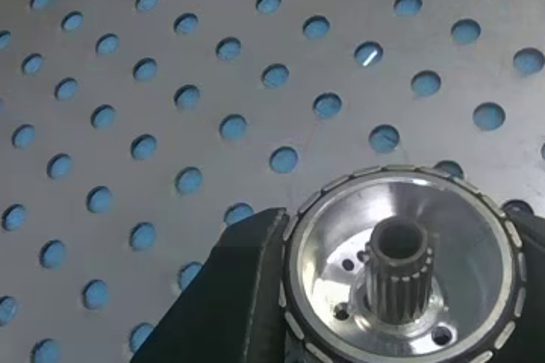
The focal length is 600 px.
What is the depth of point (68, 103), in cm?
15.0
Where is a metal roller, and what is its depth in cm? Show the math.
Pixel: (400, 294)
Edges: (286, 297), (521, 297)
Size in the image = 521 - 286 = 235 px
True size ≈ 3.6 cm
Distance = focal length · true size / size in the image = 600 · 3.6 / 235 = 9.2 cm
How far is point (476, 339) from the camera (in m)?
0.086
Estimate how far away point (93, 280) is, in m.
0.128
